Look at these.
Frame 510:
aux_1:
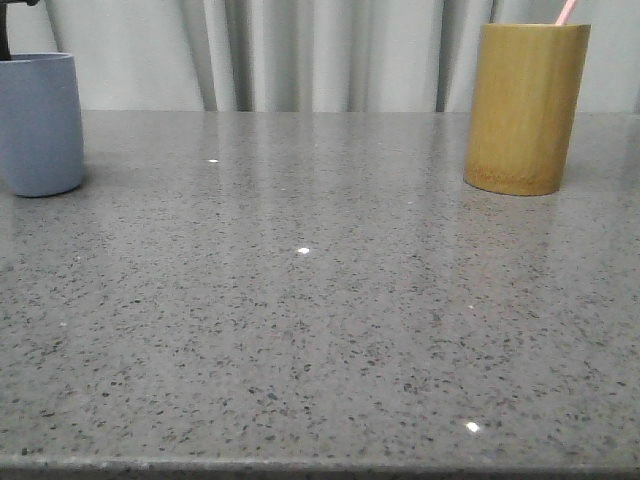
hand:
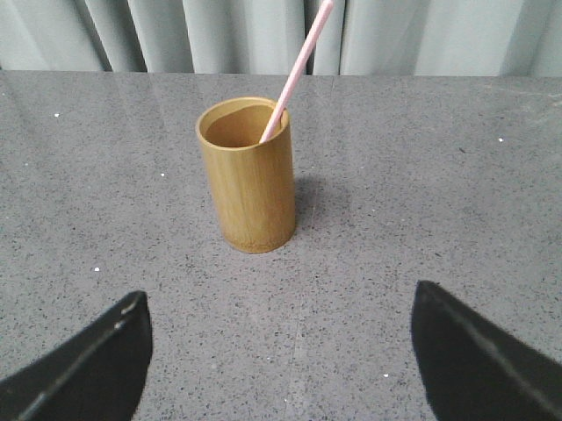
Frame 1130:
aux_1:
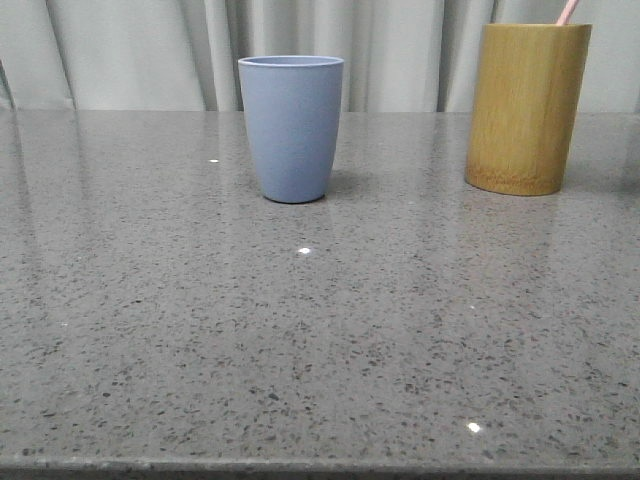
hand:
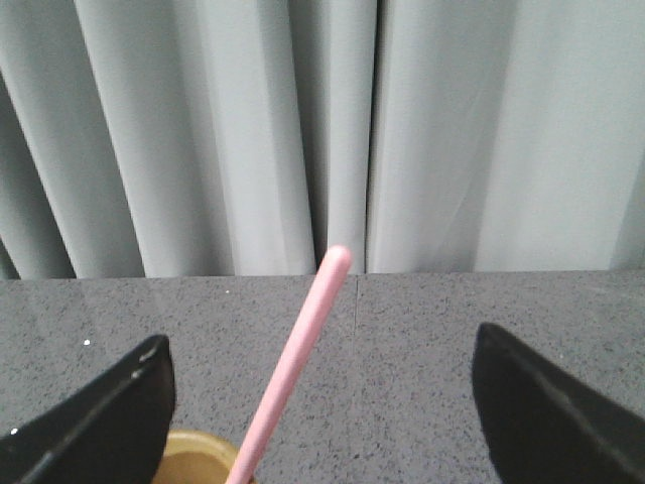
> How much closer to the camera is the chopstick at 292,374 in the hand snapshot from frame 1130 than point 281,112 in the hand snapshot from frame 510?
207mm.
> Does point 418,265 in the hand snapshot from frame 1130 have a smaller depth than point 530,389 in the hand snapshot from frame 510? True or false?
False.
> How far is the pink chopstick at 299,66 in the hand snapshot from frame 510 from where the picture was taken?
Approx. 348mm.
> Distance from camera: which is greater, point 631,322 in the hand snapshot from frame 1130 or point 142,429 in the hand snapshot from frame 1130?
Point 631,322 in the hand snapshot from frame 1130.
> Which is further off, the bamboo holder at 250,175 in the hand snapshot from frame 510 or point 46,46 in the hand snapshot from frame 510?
Point 46,46 in the hand snapshot from frame 510.
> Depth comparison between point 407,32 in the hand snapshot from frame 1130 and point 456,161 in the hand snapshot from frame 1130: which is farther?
Point 456,161 in the hand snapshot from frame 1130.
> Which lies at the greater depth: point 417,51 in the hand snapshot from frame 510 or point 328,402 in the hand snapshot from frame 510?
Point 417,51 in the hand snapshot from frame 510.
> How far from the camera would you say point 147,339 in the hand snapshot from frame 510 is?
Approx. 110mm.
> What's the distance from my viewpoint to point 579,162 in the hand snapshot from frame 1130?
Approx. 453mm.
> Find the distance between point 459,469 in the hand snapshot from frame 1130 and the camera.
Approx. 318mm.
